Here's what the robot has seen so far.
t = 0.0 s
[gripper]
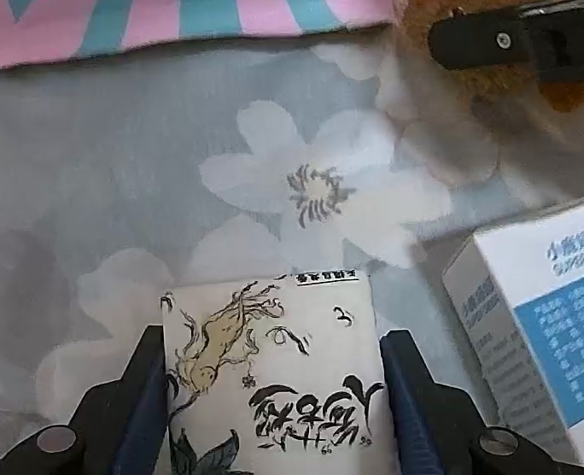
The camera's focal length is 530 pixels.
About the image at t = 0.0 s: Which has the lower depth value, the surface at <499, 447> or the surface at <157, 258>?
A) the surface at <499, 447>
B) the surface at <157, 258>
A
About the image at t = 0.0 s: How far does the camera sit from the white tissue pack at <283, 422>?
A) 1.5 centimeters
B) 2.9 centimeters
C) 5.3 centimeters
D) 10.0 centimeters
D
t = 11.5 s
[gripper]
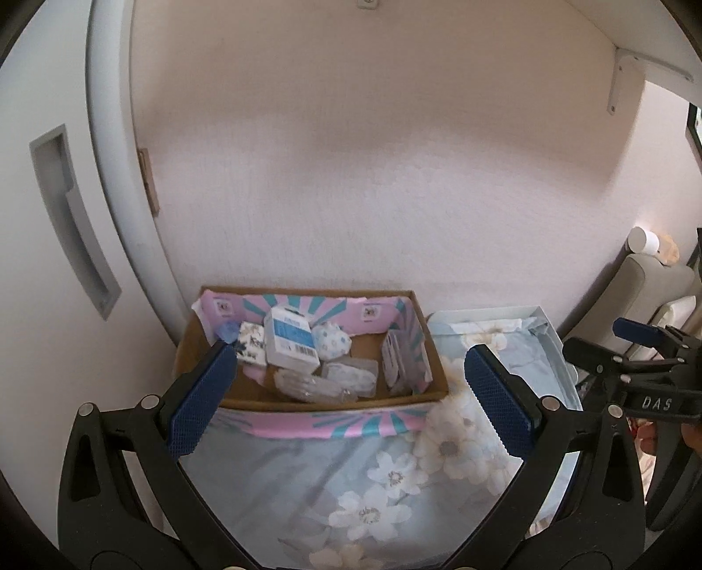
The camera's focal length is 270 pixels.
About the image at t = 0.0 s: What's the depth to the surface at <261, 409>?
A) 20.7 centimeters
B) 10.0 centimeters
B
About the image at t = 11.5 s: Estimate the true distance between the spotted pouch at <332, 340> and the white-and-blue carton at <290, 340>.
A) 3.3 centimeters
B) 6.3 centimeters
B
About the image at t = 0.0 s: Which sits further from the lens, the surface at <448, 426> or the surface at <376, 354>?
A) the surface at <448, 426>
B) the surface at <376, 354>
B
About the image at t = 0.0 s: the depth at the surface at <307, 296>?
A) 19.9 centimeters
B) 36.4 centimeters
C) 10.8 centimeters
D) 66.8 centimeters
C
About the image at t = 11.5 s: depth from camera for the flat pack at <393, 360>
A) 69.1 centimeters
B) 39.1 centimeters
B
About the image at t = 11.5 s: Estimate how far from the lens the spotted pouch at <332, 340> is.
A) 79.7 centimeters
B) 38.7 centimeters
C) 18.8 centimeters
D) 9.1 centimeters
B
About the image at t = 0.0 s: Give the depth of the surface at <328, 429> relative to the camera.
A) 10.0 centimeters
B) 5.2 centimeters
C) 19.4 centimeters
A
